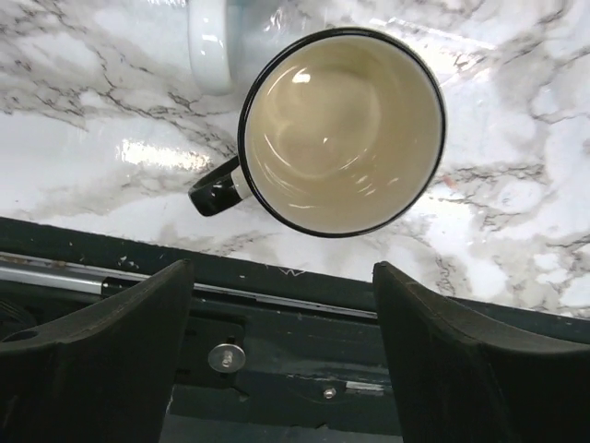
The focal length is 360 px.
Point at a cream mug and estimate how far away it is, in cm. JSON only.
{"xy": [343, 124], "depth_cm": 22.5}
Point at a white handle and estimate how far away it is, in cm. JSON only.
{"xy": [207, 14], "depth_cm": 13.9}
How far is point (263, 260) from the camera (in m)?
0.268
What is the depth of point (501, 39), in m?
0.222
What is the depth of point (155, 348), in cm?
11.3
